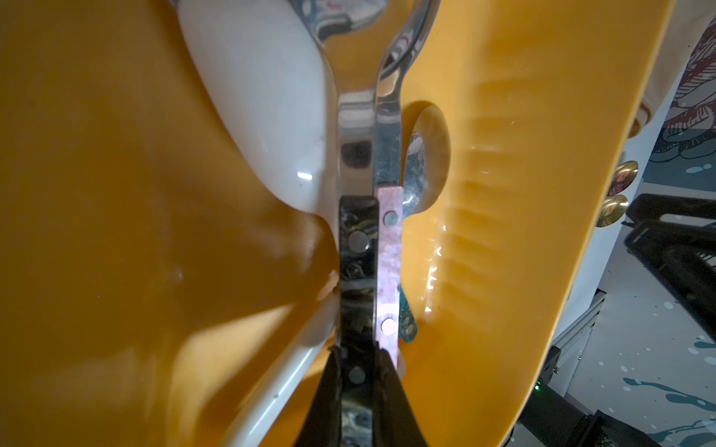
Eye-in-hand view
I want to know how far the white spoon at (264, 97) is from the camera.
Close to 6.5cm.
How far from the camera would you say the pink-handled spoon at (389, 248) is?
Close to 8.1cm.
Please tell me the depth of the steel spoon at (358, 239) as seen from the camera.
Close to 7.3cm.
Distance, the pink-handled spoon at (389, 248) to the white spoon at (264, 97)?
About 5.4cm apart.
Say the depth of the spot at pixel (471, 26).
The camera is 11.8cm from the spot at pixel (471, 26).
